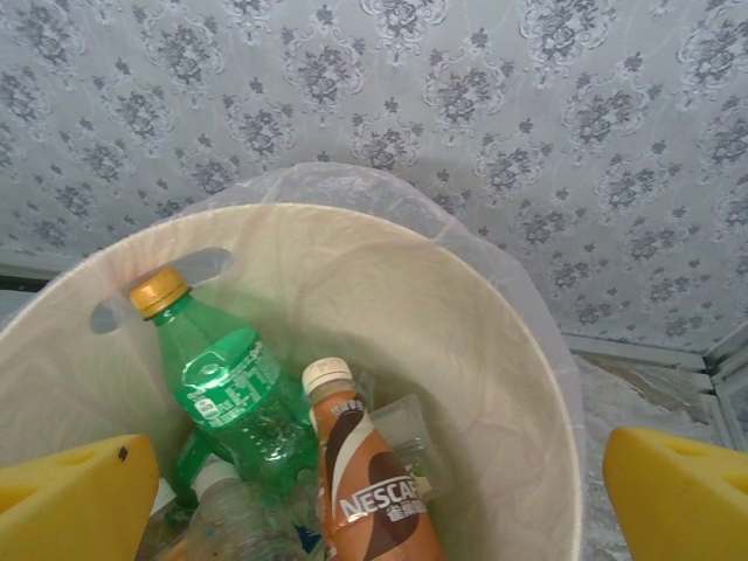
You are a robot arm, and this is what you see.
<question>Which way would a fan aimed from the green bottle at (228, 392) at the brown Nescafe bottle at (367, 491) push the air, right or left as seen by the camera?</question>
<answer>right</answer>
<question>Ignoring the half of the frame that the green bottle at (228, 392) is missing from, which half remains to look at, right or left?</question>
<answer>left</answer>
